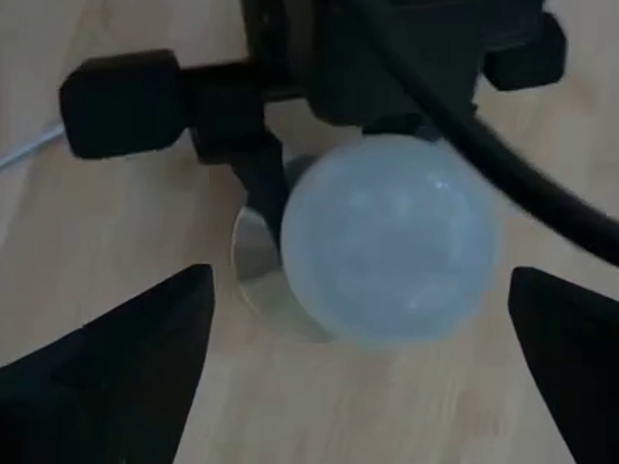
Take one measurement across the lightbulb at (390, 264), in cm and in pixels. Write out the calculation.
Real span ~ 5.7 cm
Edge pixels: (390, 135), (390, 341)
Apparent span = 341 - 135 = 206 px
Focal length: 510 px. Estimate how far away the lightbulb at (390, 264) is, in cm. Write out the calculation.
Depth = focal length * real span / apparent span = 510 * 5.7 / 206 = 14.1 cm
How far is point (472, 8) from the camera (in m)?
0.13
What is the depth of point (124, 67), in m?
0.16
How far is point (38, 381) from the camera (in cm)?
6.0
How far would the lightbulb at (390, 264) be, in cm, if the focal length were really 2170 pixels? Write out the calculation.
Depth = focal length * real span / apparent span = 2170 * 5.7 / 206 = 60.0 cm
